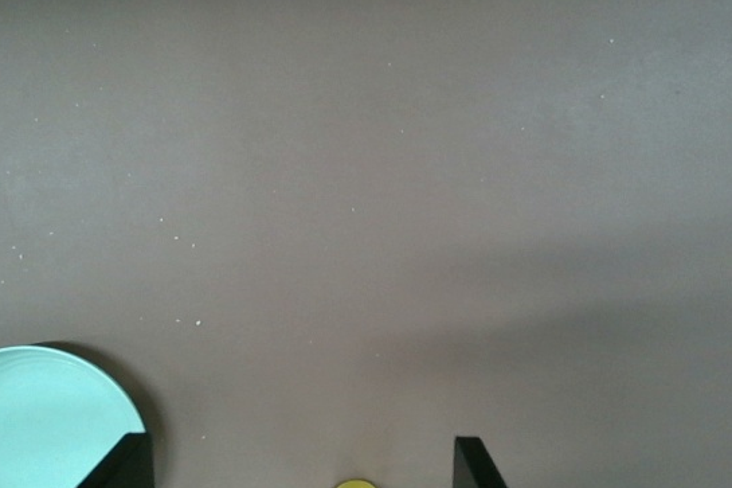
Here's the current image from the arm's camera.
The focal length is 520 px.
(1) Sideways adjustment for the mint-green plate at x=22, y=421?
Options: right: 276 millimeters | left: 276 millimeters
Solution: left: 276 millimeters
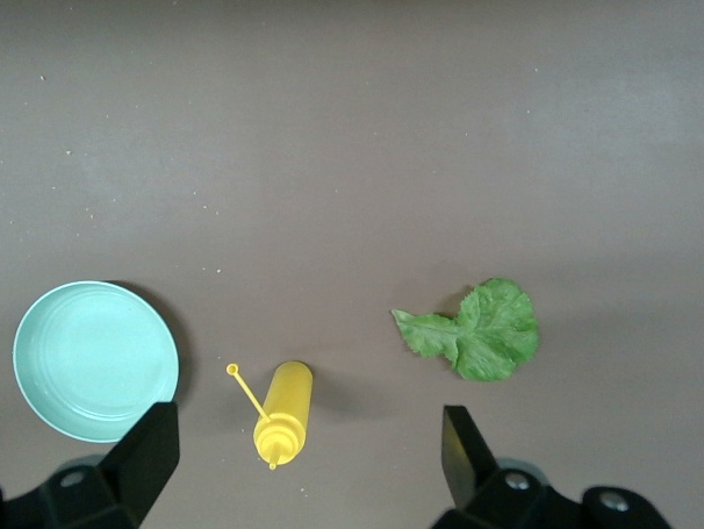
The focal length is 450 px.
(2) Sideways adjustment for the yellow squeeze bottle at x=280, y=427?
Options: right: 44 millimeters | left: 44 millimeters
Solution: left: 44 millimeters
